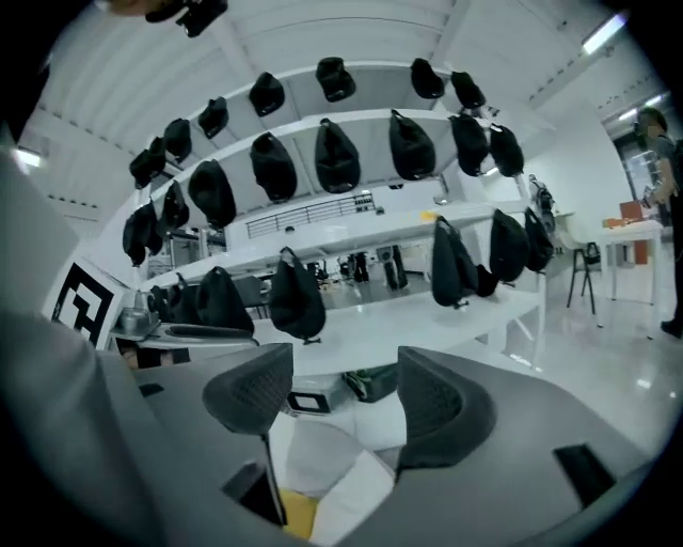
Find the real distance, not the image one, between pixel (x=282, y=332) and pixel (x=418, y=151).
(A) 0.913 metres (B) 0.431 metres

(A) 0.913 metres

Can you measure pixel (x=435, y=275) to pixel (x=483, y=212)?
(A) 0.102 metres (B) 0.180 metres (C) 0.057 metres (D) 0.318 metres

(D) 0.318 metres

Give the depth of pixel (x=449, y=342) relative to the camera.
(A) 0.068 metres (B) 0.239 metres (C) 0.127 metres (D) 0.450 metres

(D) 0.450 metres

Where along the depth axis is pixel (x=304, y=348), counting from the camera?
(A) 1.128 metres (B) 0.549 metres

(B) 0.549 metres

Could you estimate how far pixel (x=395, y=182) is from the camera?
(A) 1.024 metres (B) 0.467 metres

(A) 1.024 metres

